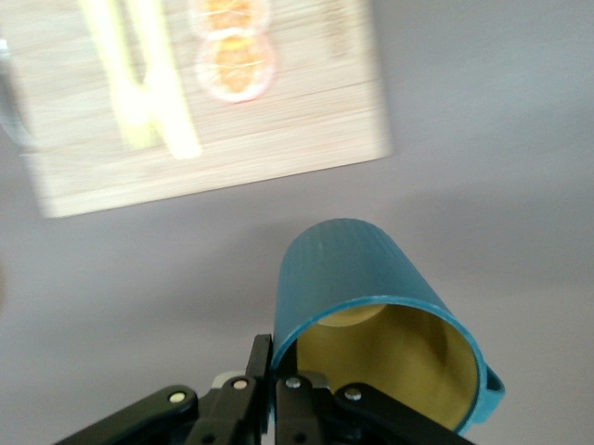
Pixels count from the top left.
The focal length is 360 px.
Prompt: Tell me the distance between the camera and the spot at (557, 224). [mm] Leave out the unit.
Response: 312

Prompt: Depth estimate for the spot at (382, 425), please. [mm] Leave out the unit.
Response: 95

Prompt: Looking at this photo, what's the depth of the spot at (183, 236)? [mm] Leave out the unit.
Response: 353

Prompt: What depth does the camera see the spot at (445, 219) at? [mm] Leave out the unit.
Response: 324

